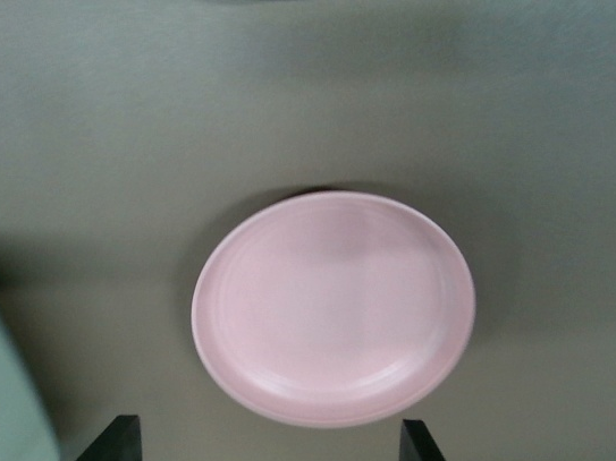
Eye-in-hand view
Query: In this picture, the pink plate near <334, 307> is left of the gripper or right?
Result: Right
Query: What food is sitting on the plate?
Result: None, the plate is empty.
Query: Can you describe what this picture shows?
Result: A plain pink plate lies on a greyish surface, with two dark gripper tips at the bottom edge and part of a pale green object at the lower left.
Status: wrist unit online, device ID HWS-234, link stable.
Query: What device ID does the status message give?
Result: The device ID is HWS-234.
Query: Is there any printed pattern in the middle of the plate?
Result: No, the middle of the plate is plain.
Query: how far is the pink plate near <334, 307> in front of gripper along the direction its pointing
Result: 0.162 m
